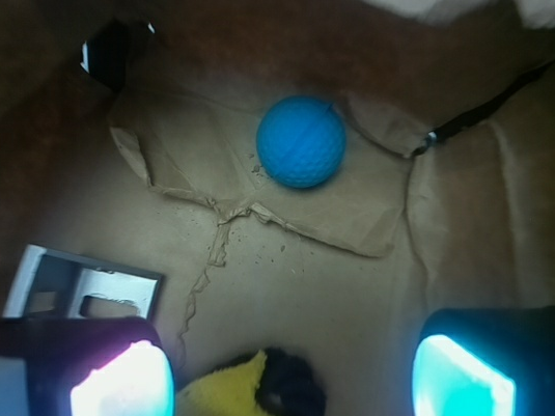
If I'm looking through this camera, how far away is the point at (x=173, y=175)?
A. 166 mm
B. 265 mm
A

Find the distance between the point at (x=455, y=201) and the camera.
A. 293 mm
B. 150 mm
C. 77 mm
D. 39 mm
B

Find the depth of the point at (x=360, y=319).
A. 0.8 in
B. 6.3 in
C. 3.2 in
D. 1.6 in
B

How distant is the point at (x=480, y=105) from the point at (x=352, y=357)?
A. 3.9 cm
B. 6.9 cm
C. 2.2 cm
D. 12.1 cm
D

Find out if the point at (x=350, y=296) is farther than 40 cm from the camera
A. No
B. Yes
A

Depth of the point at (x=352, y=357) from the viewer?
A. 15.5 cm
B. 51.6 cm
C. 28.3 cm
A

